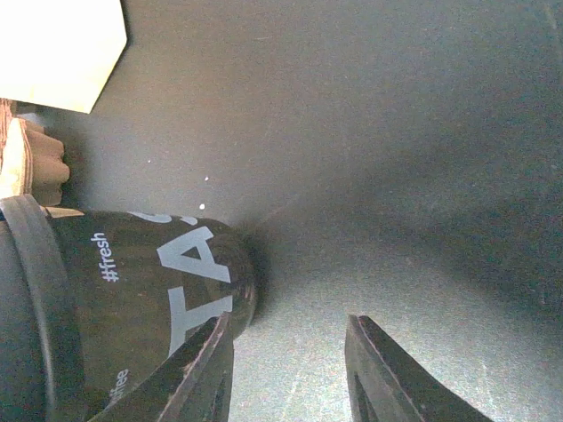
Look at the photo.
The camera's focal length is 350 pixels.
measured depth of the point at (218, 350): 8 cm
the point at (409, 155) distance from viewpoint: 12 cm
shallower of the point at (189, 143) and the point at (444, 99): the point at (444, 99)
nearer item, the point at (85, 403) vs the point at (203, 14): the point at (85, 403)
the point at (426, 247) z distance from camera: 12 cm
